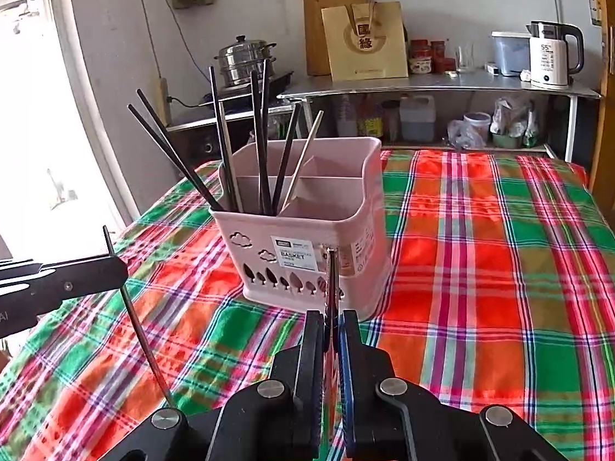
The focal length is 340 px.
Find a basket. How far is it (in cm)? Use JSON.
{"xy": [336, 208], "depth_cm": 29.9}
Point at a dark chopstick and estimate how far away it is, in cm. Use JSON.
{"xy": [297, 109], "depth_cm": 94.8}
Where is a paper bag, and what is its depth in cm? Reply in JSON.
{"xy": [364, 34], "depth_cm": 115.6}
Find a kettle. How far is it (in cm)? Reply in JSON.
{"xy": [550, 72], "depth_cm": 86.0}
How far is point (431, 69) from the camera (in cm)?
126.6
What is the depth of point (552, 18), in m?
1.038
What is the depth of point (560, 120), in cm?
113.2
